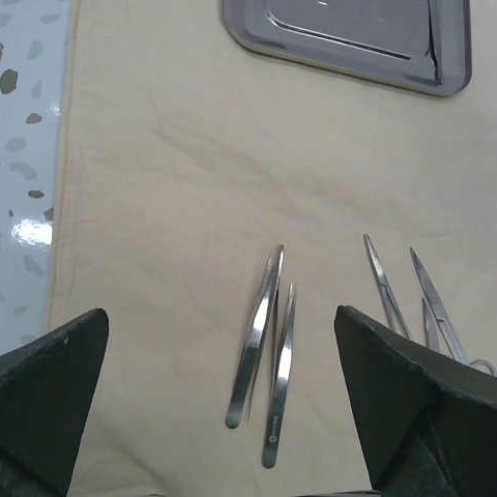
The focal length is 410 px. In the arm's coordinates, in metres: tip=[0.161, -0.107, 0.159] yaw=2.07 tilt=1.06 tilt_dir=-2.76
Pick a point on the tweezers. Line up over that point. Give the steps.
Tweezers: at (265, 300)
Where the gripper would land: (188, 327)
Error right in the picture ≈ 0.057 m
Error up in the picture ≈ 0.020 m
Picture right, in the arm's axes = (cos(yaw), sin(yaw)) = (cos(2.07), sin(2.07)) = (-0.479, 0.878)
Picture up, in the arm's axes = (-sin(yaw), cos(yaw)) = (-0.878, -0.479)
Move = error right × picture right + error up × picture up = 0.057 × (-0.479, 0.878) + 0.020 × (-0.878, -0.479) = (-0.045, 0.040) m
New position = tip + move = (0.161, -0.107) + (-0.045, 0.040) = (0.116, -0.067) m
Distance to move = √((-0.045)² + 0.040²) = 0.060 m
Lined up before the move (within 0.02 m)? 0.060 ≥ 0.02, so no
